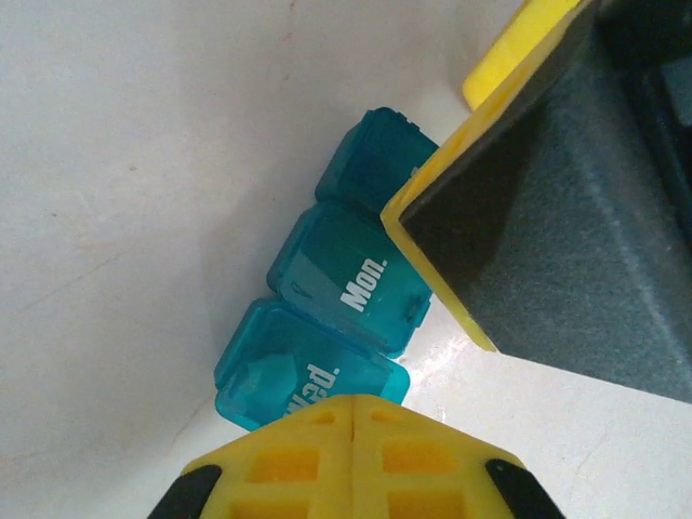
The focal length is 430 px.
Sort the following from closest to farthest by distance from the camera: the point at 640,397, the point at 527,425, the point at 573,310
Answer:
the point at 573,310, the point at 527,425, the point at 640,397

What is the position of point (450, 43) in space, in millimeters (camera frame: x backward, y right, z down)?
(-145, 36, -74)

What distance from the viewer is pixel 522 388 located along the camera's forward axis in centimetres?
15.6

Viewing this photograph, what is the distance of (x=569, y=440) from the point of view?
0.165 meters

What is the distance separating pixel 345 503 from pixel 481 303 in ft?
0.135

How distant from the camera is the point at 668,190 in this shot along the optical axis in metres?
0.051

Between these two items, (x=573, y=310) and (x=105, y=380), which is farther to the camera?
(x=105, y=380)

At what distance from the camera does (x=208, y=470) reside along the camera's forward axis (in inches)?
2.40

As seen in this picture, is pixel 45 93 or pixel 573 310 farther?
pixel 45 93

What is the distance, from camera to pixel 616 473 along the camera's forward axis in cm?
17.5

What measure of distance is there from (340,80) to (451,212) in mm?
84

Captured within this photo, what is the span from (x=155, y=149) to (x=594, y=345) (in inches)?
4.26

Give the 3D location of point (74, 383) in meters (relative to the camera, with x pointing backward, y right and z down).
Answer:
(-0.103, -0.067, 0.031)

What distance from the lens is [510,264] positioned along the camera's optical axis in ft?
0.212

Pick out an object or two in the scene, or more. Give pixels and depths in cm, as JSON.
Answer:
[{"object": "small teal pill box", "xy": [325, 304], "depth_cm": 10.4}]

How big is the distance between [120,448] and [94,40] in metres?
0.103

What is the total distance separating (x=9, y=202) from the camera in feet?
0.323

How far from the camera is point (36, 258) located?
100mm
